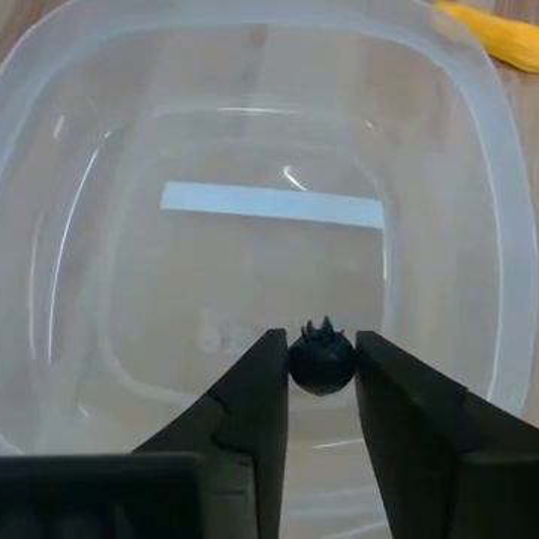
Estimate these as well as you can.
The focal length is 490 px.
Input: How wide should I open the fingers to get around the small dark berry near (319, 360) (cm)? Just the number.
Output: 1.5
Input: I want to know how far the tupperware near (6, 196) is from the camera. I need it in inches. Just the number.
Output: 7.8
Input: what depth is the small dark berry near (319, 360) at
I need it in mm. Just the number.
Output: 104
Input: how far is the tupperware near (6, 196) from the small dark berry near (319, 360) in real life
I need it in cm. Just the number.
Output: 16.0
